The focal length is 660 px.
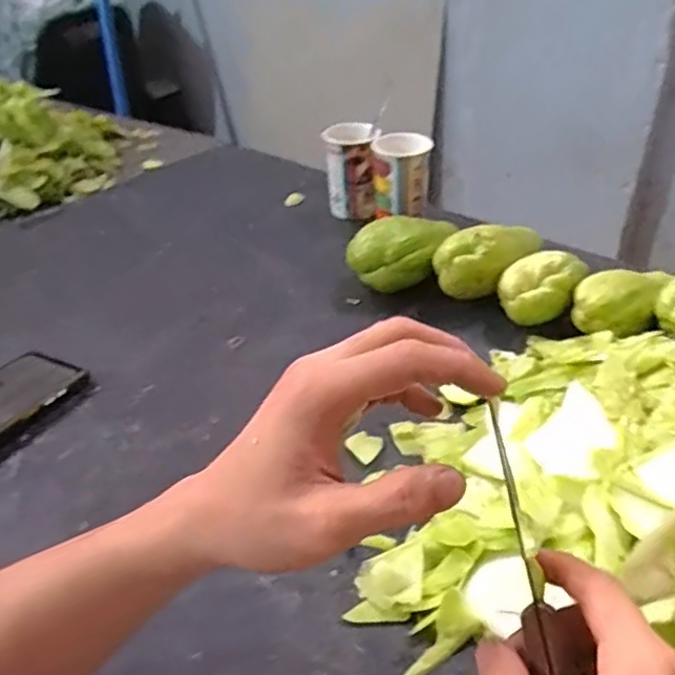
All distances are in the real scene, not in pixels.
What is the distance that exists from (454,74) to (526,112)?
0.643ft

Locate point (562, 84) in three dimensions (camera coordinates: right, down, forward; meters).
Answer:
(0.458, -0.510, 1.327)

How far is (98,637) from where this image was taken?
1.005 feet

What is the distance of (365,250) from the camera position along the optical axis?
734mm

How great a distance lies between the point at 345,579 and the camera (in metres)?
0.448

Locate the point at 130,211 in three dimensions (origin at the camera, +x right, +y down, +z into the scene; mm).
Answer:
(-286, -174, 954)

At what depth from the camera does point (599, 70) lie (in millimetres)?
1259

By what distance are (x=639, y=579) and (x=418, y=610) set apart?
14.0 centimetres

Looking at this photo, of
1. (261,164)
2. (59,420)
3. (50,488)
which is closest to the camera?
(50,488)

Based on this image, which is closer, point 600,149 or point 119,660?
point 119,660

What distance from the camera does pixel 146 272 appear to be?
2.793 feet

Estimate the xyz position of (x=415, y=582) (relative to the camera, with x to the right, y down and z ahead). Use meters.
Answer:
(0.053, 0.166, 0.432)

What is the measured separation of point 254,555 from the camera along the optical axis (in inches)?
10.25

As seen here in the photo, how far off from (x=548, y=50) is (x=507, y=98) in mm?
134

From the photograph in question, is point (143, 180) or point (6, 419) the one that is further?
point (143, 180)

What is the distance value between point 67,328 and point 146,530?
0.605 meters

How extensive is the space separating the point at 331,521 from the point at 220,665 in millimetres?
226

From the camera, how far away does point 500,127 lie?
1.473 meters

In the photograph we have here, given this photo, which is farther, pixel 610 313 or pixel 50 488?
pixel 610 313

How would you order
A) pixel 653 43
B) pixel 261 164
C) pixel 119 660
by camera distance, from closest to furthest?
pixel 119 660 → pixel 261 164 → pixel 653 43

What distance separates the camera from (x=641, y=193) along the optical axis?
1371mm

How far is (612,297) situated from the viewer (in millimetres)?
624

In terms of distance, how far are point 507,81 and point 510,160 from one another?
0.168 meters
